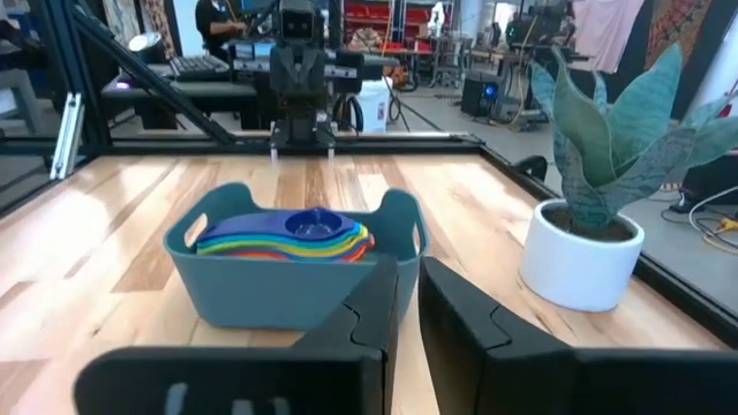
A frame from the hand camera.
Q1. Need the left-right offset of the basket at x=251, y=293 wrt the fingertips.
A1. Left: 10.3 cm.

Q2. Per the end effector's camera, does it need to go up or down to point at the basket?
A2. Down.

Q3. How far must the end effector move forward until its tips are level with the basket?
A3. Approx. 14.8 cm.

